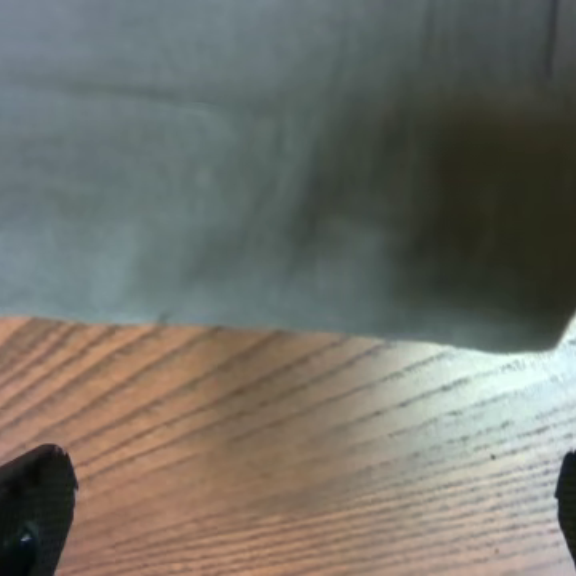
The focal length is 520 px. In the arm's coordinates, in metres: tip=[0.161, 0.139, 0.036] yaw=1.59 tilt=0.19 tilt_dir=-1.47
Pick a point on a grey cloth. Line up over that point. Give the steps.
Grey cloth: pixel (130, 119)
Spot straight below the gripper: (351, 339)
Offset right in the picture: about -0.053 m
Offset up in the picture: about 0.055 m
Picture right, in the arm's axes = (cos(yaw), sin(yaw)) = (cos(1.59), sin(1.59)) = (-0.019, 1.000)
Picture up, in the arm's axes = (-sin(yaw), cos(yaw)) = (-1.000, -0.019)
Move = offset right * picture right + offset up * picture up = -0.053 * (-0.019, 1.000) + 0.055 * (-1.000, -0.019) = (-0.054, -0.054) m
Target = tip + move = (0.161, 0.139) + (-0.054, -0.054) = (0.107, 0.085) m
Distance to move = sqrt((-0.054)^2 + (-0.054)^2) = 0.076 m
Already lined up (within 0.02 m)? 0.076 >= 0.02, so no
